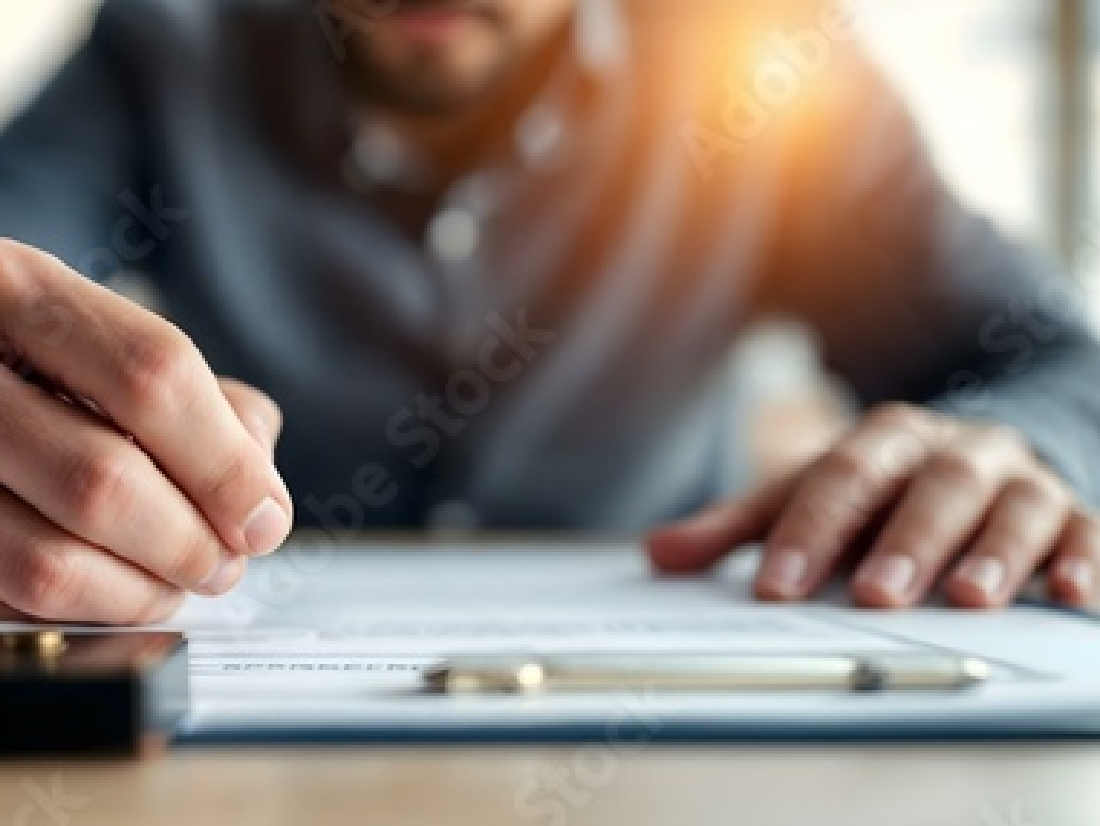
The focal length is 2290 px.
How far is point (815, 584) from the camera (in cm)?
74.3
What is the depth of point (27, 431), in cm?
62.1
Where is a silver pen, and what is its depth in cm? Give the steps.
Position in the image: (708, 671)
Opposite edges: (425, 677), (985, 671)
Size in pixels = √((985 - 425)² + (677 - 671)²) = 560 px
Physical size ≈ 13.5 cm
Depth = focal length × physical size / size in pixels = 2290 × 13.5 / 560 = 55.2 cm
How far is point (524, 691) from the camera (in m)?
0.548
